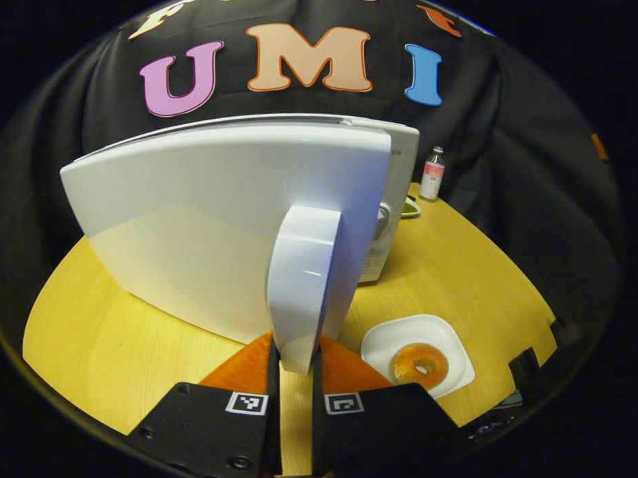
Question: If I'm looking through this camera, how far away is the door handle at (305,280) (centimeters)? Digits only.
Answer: 6.6

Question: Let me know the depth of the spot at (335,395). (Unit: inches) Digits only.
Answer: 2.5

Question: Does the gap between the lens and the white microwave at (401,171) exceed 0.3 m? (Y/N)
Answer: N

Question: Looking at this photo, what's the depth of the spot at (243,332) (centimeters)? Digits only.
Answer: 17.7

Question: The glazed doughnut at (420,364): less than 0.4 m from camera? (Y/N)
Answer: Y

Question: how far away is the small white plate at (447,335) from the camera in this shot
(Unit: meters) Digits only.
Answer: 0.223

